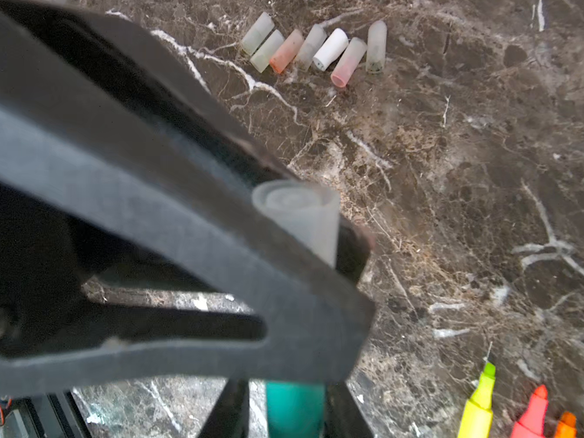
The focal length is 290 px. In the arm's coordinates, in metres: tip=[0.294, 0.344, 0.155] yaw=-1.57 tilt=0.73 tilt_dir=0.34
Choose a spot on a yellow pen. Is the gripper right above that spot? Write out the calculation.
Yellow pen: pixel (477, 418)
Where the gripper would land: (336, 330)
Offset right in the image ≈ 0.088 m
Offset up in the image ≈ -0.044 m
Image right, in the arm's axes = (cos(yaw), sin(yaw)) = (cos(-1.57), sin(-1.57)) = (0.001, -1.000)
Image up, in the arm's axes = (-sin(yaw), cos(yaw)) = (1.000, 0.001)
Move = offset right * image right + offset up * image up = 0.088 * (0.001, -1.000) + (-0.044) * (1.000, 0.001) = (-0.044, -0.088) m
New position = tip + move = (0.294, 0.344) + (-0.044, -0.088) = (0.250, 0.256) m
Length of the move = sqrt((-0.044)^2 + (-0.088)^2) = 0.098 m
Lined up (within 0.02 m)? 0.098 >= 0.02, so no
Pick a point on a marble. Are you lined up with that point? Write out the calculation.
Marble: pixel (535, 260)
Where the gripper would land: (336, 330)
Offset right in the image ≈ 0.136 m
Offset up in the image ≈ 0.048 m
Image right, in the arm's axes = (cos(yaw), sin(yaw)) = (cos(-1.57), sin(-1.57)) = (0.001, -1.000)
Image up, in the arm's axes = (-sin(yaw), cos(yaw)) = (1.000, 0.001)
Move = offset right * image right + offset up * image up = 0.136 * (0.001, -1.000) + 0.048 * (1.000, 0.001) = (0.048, -0.136) m
New position = tip + move = (0.294, 0.344) + (0.048, -0.136) = (0.342, 0.208) m
Length of the move = sqrt(0.048^2 + (-0.136)^2) = 0.144 m
Lined up (within 0.02 m)? 0.144 >= 0.02, so no
